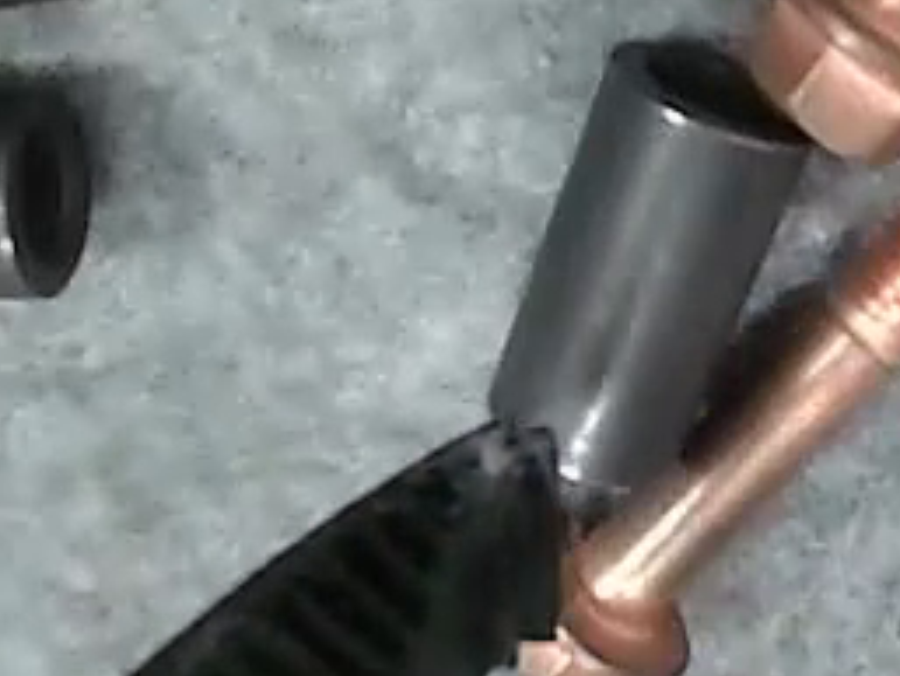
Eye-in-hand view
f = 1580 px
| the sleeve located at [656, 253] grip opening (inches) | 0.7 |
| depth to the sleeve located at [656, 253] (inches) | 4.9 |
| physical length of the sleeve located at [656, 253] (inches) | 1.6 |
